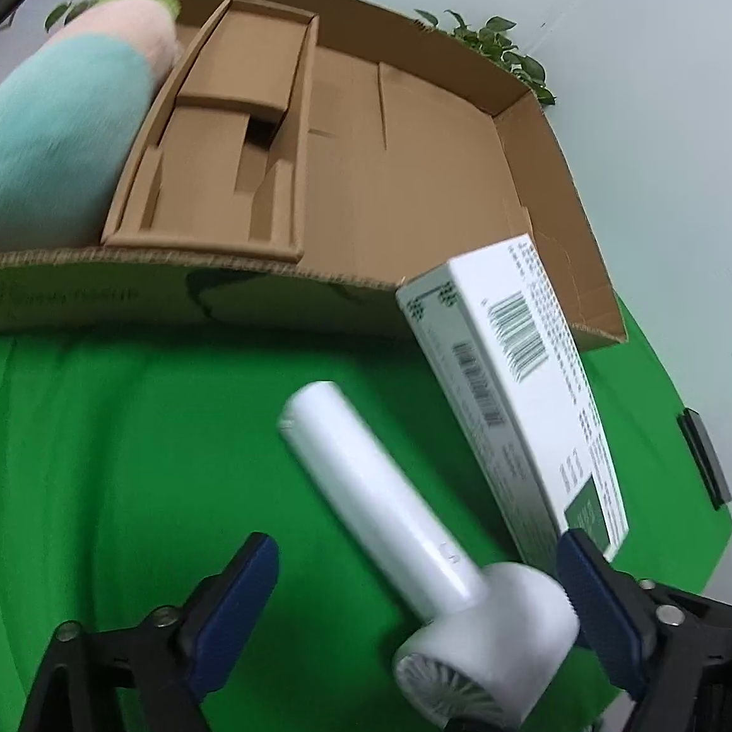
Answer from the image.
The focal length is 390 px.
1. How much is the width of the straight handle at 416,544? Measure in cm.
The straight handle at 416,544: about 3.5cm.
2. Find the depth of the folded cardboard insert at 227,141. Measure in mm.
It's about 156mm away.
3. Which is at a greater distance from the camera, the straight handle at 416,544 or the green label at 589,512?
The green label, by depth.
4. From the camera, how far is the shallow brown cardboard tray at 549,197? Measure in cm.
34.7cm or so.
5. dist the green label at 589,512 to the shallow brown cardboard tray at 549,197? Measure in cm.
Somewhere around 33.5cm.
